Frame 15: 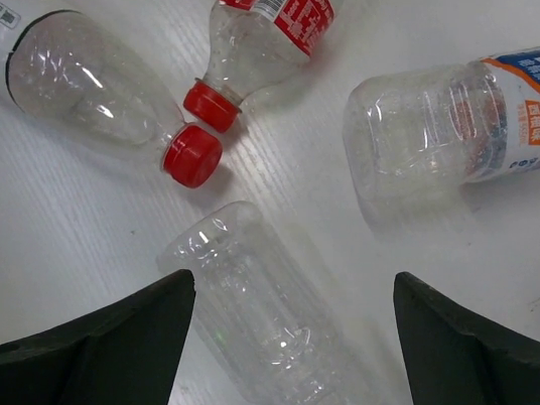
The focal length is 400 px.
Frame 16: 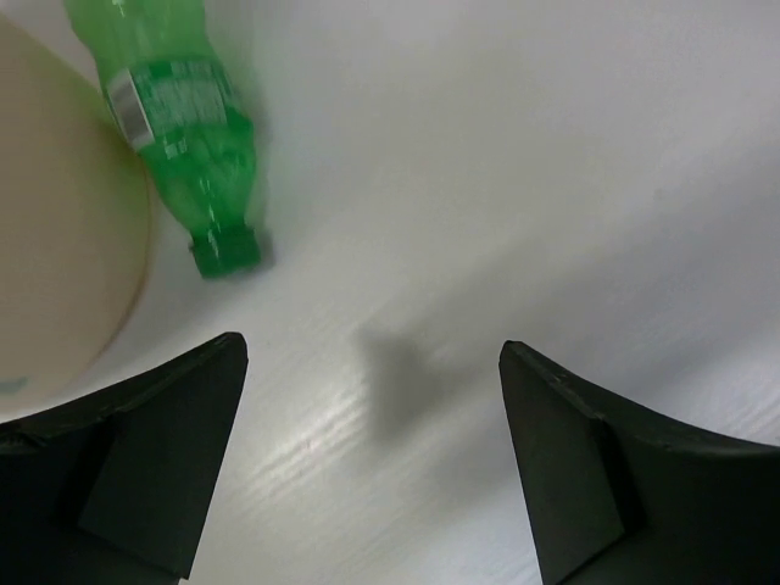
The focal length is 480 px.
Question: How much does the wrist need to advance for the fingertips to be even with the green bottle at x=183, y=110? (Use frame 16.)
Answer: 0.110 meters

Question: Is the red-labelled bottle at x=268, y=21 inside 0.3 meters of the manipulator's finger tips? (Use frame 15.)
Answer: Yes

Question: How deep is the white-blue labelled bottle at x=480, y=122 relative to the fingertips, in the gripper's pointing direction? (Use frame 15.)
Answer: 0.086 meters

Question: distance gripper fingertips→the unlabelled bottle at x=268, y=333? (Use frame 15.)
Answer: 0.104 meters

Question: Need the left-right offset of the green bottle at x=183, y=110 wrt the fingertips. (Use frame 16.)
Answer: Left by 0.084 meters

